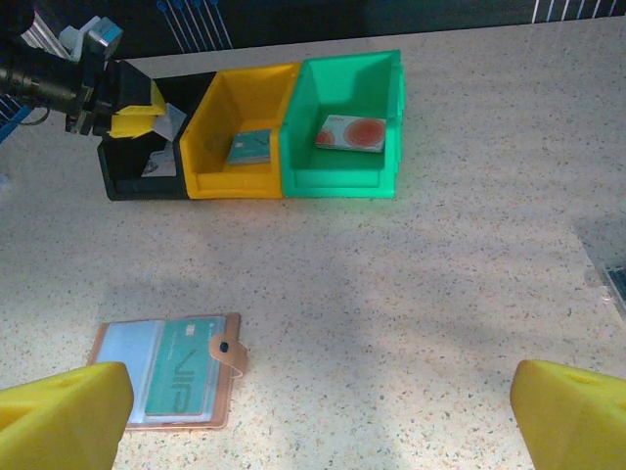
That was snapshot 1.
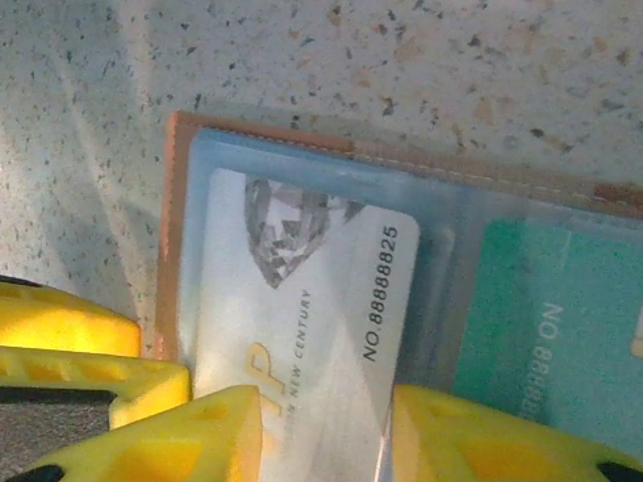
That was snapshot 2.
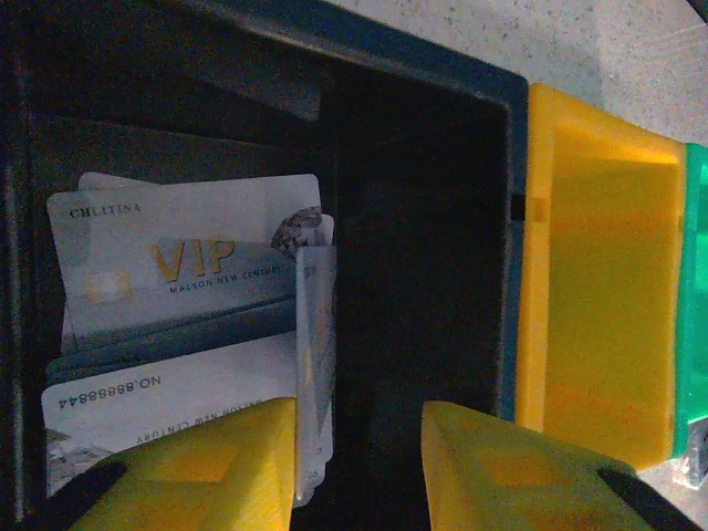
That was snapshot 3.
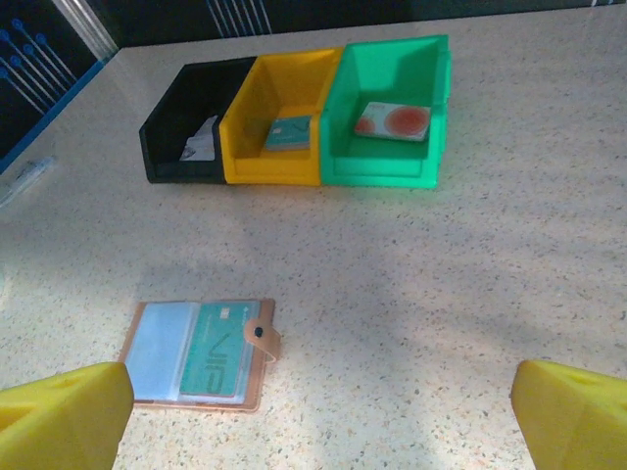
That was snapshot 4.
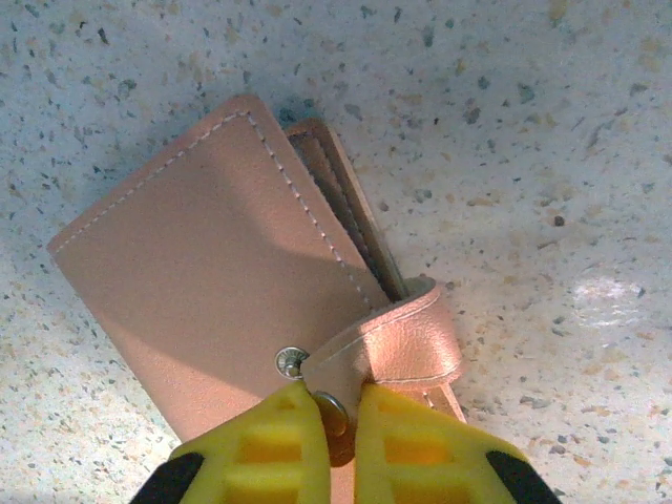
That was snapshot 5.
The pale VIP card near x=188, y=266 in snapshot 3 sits 0.133 metres from the camera.
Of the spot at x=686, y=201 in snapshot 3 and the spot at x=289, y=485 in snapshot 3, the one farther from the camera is the spot at x=686, y=201 in snapshot 3.
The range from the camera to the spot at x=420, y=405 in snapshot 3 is 0.140 metres.
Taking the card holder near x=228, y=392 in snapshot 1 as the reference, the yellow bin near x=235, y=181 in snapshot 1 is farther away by 0.097 metres.
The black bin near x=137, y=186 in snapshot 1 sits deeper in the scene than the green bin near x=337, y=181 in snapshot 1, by 0.071 metres.
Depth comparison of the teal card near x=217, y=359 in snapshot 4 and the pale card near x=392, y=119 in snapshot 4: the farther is the pale card.
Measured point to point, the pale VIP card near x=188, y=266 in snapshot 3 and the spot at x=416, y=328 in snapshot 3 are 0.075 metres apart.
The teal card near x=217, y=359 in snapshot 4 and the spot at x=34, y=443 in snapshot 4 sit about 0.300 metres from each other.
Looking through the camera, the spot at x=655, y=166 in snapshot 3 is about 0.182 metres away.
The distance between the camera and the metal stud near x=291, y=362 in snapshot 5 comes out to 0.091 metres.
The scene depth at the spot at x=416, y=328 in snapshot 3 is 0.141 metres.
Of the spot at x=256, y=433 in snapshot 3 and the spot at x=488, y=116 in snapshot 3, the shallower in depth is the spot at x=256, y=433 in snapshot 3.
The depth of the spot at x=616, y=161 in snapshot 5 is 0.075 metres.
